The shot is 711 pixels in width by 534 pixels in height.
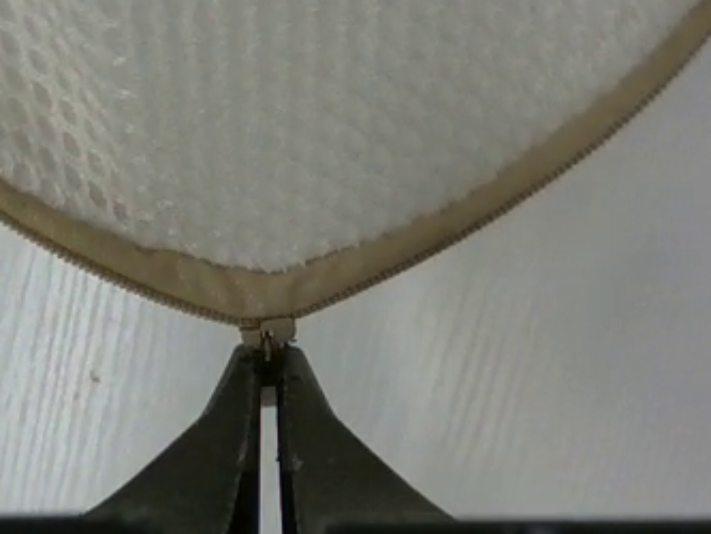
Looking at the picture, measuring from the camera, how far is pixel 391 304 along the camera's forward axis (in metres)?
0.248

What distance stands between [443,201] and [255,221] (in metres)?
0.029

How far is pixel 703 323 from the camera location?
0.815ft

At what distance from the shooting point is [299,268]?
0.128m

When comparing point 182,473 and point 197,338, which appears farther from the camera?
point 197,338

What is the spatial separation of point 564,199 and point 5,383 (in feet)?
0.580

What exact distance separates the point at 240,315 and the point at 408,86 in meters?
0.042

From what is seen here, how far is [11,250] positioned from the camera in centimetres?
24.7

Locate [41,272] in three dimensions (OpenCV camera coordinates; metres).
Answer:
(-0.096, 0.002, 0.248)

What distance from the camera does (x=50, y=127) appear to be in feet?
0.374

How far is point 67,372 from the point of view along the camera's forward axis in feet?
0.817

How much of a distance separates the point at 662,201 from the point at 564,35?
13.7 cm

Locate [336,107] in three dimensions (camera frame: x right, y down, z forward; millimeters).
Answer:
(-3, -23, 120)

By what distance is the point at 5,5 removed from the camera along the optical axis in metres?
0.108

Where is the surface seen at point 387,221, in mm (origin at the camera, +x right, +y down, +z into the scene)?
(5, -7, 128)

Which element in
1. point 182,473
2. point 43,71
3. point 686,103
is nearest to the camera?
point 182,473

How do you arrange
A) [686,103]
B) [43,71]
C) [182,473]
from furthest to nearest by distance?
[686,103] > [43,71] > [182,473]

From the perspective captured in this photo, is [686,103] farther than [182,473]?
Yes

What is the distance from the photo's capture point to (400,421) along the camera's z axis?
0.250m

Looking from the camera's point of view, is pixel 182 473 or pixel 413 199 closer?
pixel 182 473

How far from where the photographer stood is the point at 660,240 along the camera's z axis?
24.7 centimetres

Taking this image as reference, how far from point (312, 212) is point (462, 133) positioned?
2.5cm

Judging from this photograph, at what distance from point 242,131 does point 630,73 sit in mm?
59
